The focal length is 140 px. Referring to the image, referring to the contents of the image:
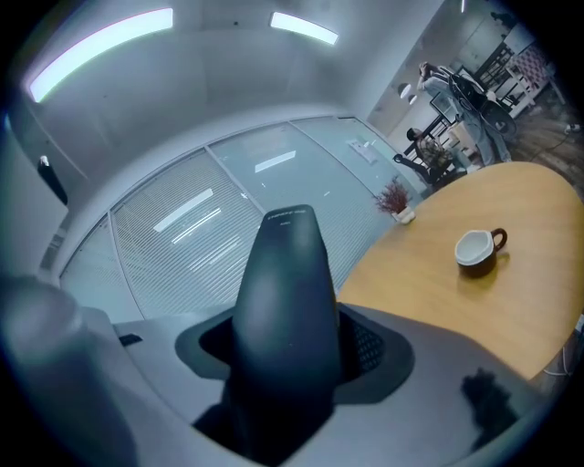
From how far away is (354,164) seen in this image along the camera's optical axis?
1.44 metres

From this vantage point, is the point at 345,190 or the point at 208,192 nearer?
the point at 208,192

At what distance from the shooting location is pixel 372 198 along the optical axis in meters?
1.31

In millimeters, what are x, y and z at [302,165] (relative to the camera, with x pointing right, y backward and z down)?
(80, -1208, -632)

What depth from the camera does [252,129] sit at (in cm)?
125.0

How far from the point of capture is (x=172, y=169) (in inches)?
34.15

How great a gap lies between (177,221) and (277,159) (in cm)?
95.9

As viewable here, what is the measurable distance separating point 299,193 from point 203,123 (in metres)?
1.22

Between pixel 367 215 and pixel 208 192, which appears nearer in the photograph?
pixel 208 192

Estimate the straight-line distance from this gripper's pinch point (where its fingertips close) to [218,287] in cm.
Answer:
76.0

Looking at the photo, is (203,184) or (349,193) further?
(349,193)

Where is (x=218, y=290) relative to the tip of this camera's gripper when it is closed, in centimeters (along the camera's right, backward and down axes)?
(-41.6, -57.7, 27.0)

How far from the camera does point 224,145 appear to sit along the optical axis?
108.6cm

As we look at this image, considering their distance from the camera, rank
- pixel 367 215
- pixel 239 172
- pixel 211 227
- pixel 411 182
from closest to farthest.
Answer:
pixel 211 227, pixel 239 172, pixel 367 215, pixel 411 182

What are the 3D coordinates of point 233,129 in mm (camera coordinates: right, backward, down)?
(-647, -1191, -1110)

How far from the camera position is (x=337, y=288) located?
863 millimetres

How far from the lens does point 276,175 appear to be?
1091 mm

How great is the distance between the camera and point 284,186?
1.07 meters

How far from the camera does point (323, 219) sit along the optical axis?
104.2 centimetres

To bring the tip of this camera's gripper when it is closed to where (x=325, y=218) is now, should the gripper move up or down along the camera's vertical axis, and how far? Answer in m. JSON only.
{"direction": "up", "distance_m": 0.167}

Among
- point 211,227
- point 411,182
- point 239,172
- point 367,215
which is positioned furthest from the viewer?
point 411,182

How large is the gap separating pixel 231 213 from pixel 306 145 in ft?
3.62

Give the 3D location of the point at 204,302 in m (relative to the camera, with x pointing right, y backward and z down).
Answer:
(-0.493, -0.638, 0.385)

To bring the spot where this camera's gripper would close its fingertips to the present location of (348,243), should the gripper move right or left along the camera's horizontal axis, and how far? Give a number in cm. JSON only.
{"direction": "right", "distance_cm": 42.6}

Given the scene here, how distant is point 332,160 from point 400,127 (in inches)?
170.66

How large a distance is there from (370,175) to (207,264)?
182.9cm

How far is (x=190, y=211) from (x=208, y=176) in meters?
0.32
